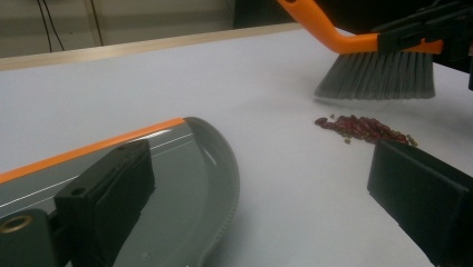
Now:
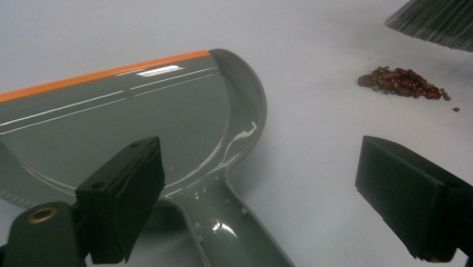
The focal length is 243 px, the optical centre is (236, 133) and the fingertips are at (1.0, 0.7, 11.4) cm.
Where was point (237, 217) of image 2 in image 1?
out of view
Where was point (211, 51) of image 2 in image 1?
[185, 119]
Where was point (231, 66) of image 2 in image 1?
[206, 132]
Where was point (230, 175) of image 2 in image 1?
[203, 264]
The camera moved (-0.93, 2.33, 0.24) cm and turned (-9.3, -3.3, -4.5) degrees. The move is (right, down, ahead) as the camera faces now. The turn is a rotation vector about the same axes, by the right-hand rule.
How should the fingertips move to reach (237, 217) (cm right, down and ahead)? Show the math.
Match in image 1: out of view, so can't triangulate
Depth by eye: about 12.5 cm
Right of the camera = (x - centre x) * depth / focal length = (237 - 236) * 12.5 / 243 = 0.1 cm
Down from the camera = (y - centre y) * depth / focal length = (217 - 133) * 12.5 / 243 = 4.3 cm
Offset = (right, down, depth) - fingertips = (0.1, 4.3, 12.5) - (1.0, 0.7, 11.4) = (-0.9, 3.6, 1.1) cm
Between the fingers? no
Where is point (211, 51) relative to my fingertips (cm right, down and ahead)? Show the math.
Match in image 1: (185, 119)
Lens distortion: small
Corrected for the turn = (185, 119) rotated by (9.3, 3.3, 4.5) degrees = (201, 76)
Disparity in y = 76 - 51 = 25 px
Pixels from centre = 76 - 133 = -57 px
Depth = (focal length * move down - pixels from centre * move ahead) / disparity = (243 * 2.33 - (-57) * 0.24) / 25 = (566.19 - (-13.68)) / 25 = 579.87 / 25 = 23.2 cm
Right of the camera = (x - centre x) * depth / focal length = (211 - 236) * 23.2 / 243 = -2.4 cm
Down from the camera = (y - centre y) * depth / focal length = (51 - 133) * 23.2 / 243 = -7.8 cm
Offset = (right, down, depth) - fingertips = (-2.4, -7.8, 23.2) - (1.0, 0.7, 11.4) = (-3.4, -8.5, 11.8) cm
Between the fingers? no
